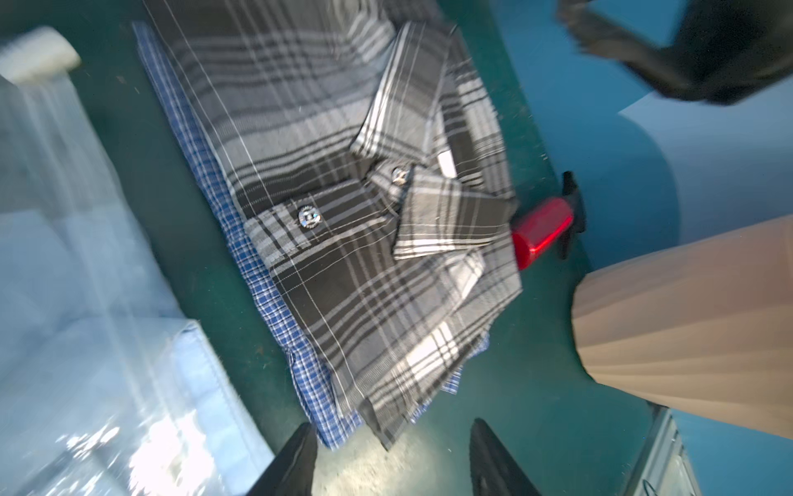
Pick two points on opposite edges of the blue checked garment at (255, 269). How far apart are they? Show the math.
Real size: about 27.4 cm
Edges: (138, 52), (346, 439)
Size in pixels = sqrt((346 - 138)^2 + (439 - 52)^2) = 439 px
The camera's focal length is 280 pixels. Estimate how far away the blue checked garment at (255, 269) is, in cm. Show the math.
Distance = focal length * real size / size in pixels = 280 * 27.4 / 439 = 17.5 cm
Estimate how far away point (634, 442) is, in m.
0.406
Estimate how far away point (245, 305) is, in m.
0.188
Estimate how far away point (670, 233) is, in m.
0.369
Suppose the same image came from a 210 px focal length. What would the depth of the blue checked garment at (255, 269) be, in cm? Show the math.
Distance = focal length * real size / size in pixels = 210 * 27.4 / 439 = 13.1 cm
